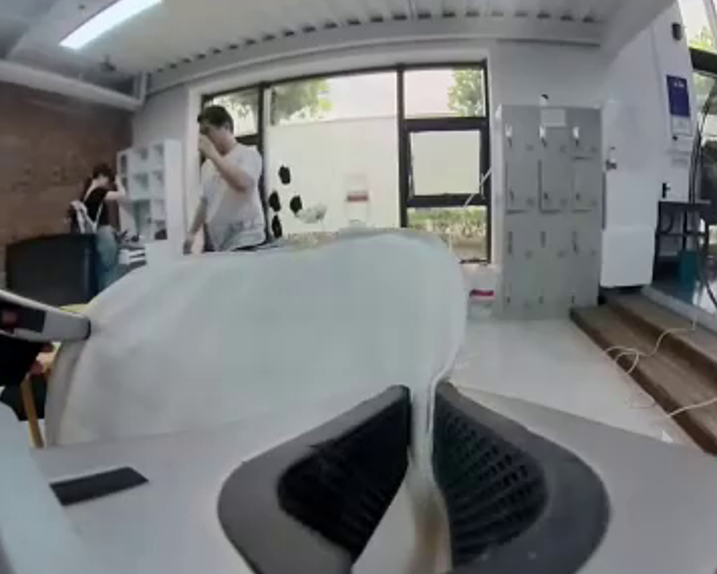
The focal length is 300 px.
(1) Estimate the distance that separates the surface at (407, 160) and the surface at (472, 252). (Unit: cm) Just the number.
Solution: 140.1
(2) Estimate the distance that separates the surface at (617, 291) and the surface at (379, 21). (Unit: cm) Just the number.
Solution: 397.7
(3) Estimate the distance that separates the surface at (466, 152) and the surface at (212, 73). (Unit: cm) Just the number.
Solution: 354.1
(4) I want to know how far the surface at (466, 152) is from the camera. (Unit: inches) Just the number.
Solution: 127.5
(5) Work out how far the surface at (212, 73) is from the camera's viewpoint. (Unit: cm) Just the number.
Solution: 340.7
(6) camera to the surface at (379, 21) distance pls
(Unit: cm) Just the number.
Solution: 262.0
